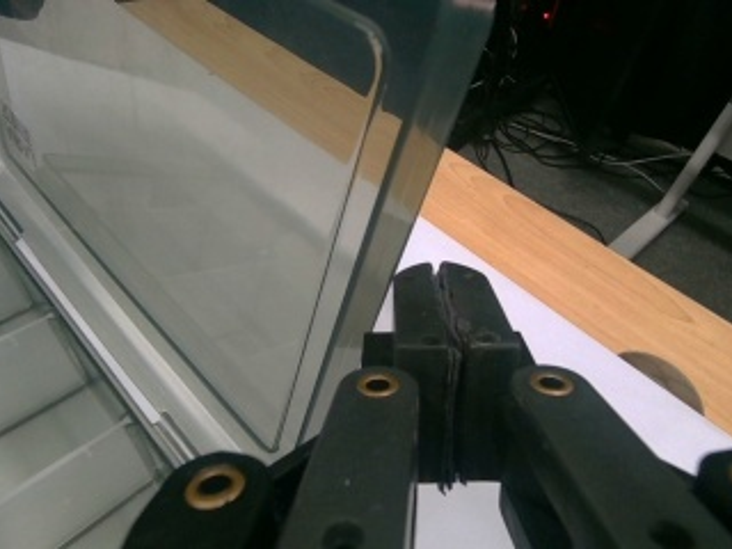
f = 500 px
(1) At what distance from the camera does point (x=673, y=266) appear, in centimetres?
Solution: 132.8
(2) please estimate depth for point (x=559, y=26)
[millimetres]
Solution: 1604
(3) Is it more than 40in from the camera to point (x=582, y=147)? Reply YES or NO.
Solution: YES.
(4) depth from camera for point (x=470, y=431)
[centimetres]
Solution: 7.8
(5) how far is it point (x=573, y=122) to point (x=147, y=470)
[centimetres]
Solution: 166.3
